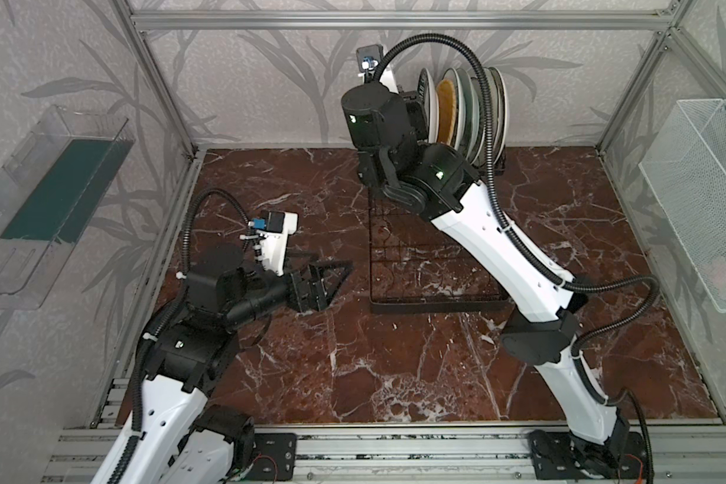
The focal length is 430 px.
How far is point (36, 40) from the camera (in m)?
0.74
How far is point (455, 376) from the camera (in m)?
0.85
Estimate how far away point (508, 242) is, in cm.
50.0
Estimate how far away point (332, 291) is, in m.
0.63
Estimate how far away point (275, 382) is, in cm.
84.5
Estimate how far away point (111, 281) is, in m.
0.94
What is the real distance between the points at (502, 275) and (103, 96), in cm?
88.0
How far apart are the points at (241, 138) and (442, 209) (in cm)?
93.0
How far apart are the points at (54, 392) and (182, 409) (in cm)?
47.7
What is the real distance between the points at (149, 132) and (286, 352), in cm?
64.2
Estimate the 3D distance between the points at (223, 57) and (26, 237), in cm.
58.4
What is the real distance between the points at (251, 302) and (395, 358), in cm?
39.6
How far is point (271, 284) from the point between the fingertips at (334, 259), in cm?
12.2
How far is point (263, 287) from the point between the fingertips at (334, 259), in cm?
13.4
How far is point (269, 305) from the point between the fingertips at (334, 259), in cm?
13.5
